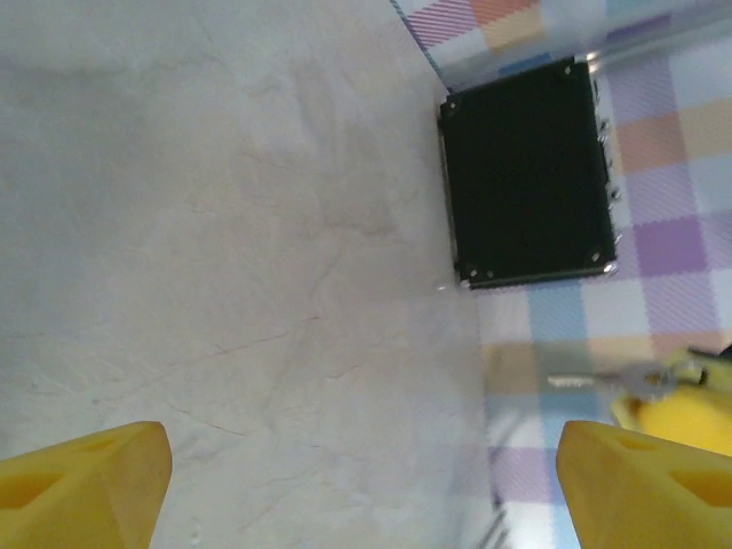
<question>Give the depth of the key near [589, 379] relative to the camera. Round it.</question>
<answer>0.72m</answer>
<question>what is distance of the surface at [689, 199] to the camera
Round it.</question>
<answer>0.69m</answer>
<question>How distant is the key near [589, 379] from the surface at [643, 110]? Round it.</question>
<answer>0.45m</answer>
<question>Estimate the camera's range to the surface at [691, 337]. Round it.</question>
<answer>0.66m</answer>
